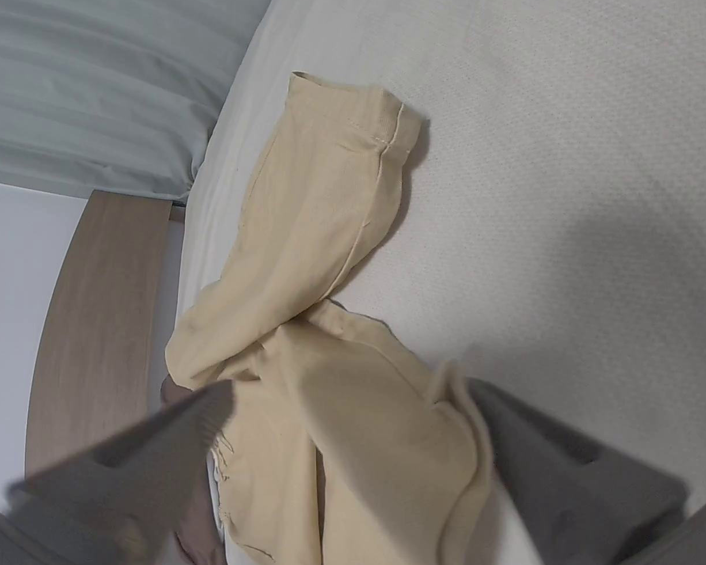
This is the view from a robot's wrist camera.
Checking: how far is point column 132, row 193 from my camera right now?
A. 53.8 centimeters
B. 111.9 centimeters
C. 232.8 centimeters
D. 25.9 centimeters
B. 111.9 centimeters
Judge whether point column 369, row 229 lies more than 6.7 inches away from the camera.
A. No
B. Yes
A. No
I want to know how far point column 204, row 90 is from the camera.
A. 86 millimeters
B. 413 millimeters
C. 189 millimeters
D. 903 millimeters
D. 903 millimeters
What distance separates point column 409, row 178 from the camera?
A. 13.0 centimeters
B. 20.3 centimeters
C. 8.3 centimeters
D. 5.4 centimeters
A. 13.0 centimeters
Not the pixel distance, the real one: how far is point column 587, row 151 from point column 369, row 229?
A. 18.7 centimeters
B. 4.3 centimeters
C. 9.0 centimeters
C. 9.0 centimeters
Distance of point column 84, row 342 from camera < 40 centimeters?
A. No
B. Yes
A. No
